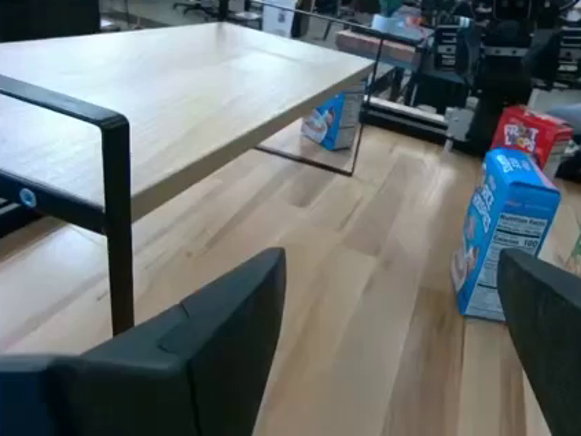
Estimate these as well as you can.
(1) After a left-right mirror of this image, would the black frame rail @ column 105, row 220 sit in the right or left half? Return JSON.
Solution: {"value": "right"}
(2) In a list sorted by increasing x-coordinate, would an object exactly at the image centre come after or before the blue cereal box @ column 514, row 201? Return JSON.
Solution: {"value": "before"}
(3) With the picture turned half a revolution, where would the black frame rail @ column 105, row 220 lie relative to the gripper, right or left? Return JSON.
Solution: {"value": "right"}
